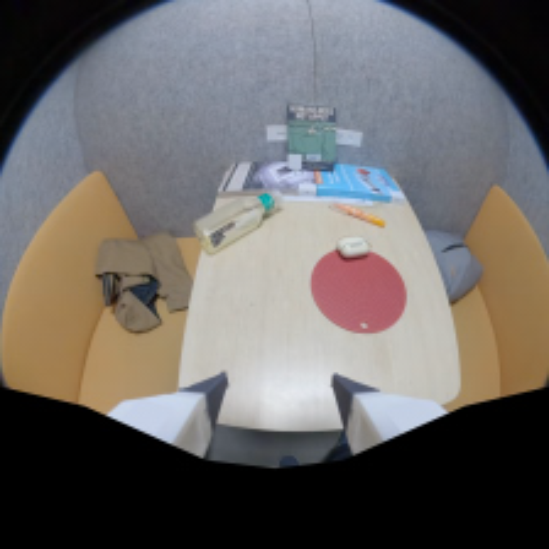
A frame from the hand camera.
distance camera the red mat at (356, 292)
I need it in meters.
0.34m

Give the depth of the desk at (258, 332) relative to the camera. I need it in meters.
0.31m

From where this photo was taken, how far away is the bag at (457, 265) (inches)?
20in

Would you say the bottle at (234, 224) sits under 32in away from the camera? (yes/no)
Yes

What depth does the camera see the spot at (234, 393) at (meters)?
0.25m

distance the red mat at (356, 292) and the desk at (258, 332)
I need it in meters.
0.17m

